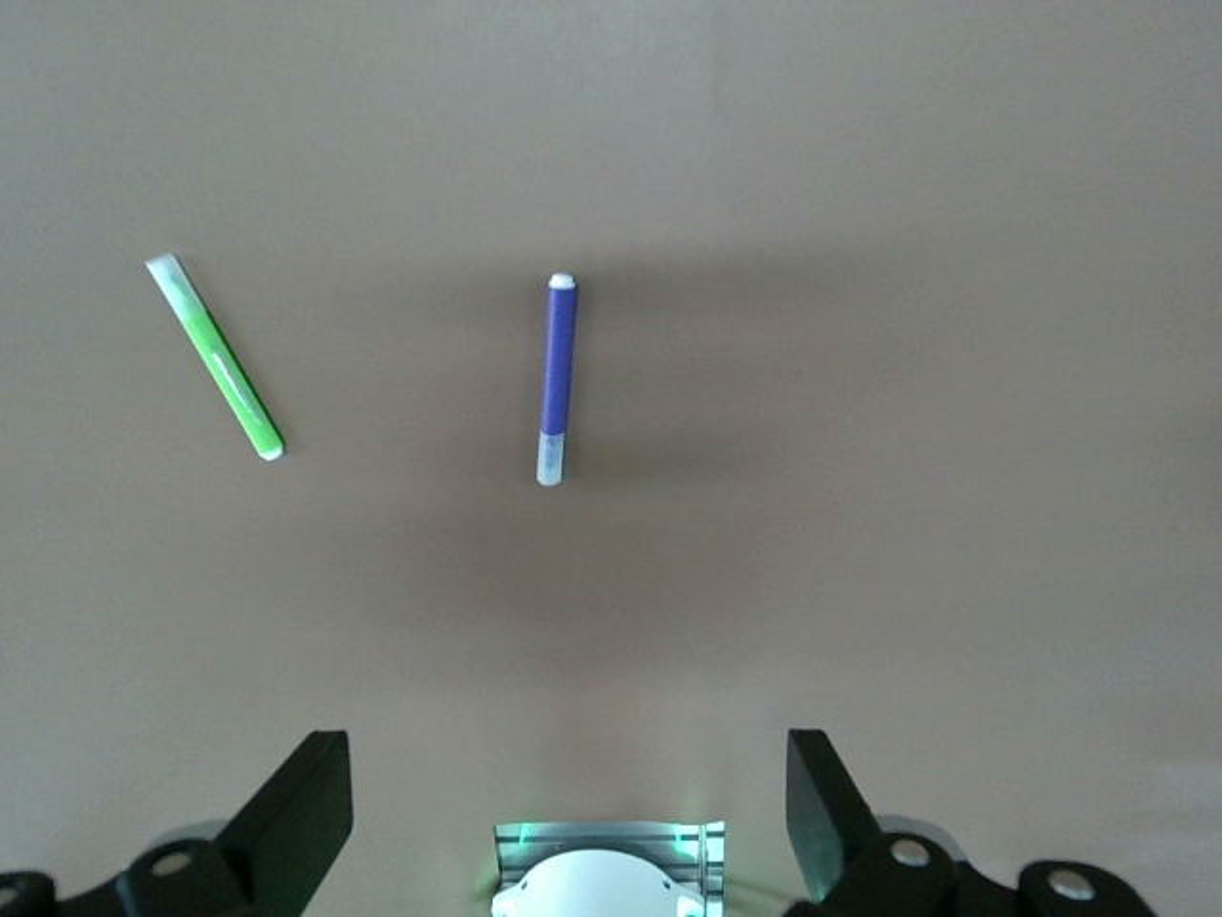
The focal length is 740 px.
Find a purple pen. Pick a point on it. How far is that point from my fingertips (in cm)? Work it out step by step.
Where the fingertips would meet: at (570, 746), depth ≈ 16.4 cm
Purple pen: at (562, 287), depth ≈ 42.3 cm
Ahead = object depth − fingertip depth = 42.3 − 16.4 = 25.9 cm
Right of the fingertips ≈ -2.1 cm
Down from the fingertips ≈ -16.5 cm
Straight-line distance = √(ahead² + right² + down²) = √(25.9² + (-2.1)² + (-16.5)²) = 30.8 cm
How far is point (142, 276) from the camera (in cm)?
43.1
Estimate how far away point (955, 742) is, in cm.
57.9
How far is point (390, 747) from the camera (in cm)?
59.4
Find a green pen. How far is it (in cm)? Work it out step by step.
Position in the image: (167, 272)
Edges: (158, 257), (277, 457)
Apparent span = √((277 − 158)² + (457 − 257)²) = 233 px
True span ≈ 13.4 cm
Distance = focal length × true span ÷ apparent span = 740 × 13.4 ÷ 233 = 42.6 cm
